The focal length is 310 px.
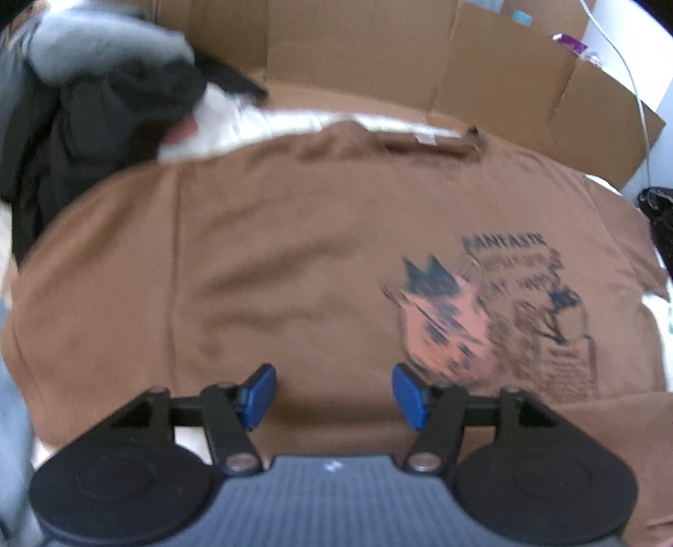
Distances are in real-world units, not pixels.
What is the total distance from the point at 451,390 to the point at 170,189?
0.253 meters

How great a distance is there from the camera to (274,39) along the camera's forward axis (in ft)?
1.216

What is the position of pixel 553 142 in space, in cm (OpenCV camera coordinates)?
(38.1, -26.8, 38.6)

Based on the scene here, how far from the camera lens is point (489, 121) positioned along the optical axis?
0.413 m

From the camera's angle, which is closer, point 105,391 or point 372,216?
point 105,391

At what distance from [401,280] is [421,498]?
0.188m

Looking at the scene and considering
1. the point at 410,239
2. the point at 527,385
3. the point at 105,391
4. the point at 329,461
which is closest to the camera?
the point at 329,461

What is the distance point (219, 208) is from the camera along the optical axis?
23.7 centimetres

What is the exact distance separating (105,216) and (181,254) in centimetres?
7.9

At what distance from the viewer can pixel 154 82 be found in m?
0.214

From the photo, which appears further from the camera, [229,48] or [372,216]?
[229,48]

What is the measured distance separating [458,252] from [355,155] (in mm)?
140

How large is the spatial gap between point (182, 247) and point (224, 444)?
0.187 metres

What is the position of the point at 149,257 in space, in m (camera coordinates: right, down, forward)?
(-0.136, -0.029, 0.201)

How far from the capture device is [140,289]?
190 mm

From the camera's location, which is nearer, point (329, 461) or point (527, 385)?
point (329, 461)

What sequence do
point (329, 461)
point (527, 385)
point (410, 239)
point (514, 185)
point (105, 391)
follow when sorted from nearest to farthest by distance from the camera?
point (329, 461)
point (105, 391)
point (527, 385)
point (410, 239)
point (514, 185)

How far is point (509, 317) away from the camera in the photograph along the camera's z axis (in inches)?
8.74

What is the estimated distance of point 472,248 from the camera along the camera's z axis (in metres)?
0.251

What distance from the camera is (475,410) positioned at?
8.3cm

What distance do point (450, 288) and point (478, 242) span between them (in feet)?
0.212

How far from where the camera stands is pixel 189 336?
179 millimetres

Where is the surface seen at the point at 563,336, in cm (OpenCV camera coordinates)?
(20.3, 3.4, 21.8)
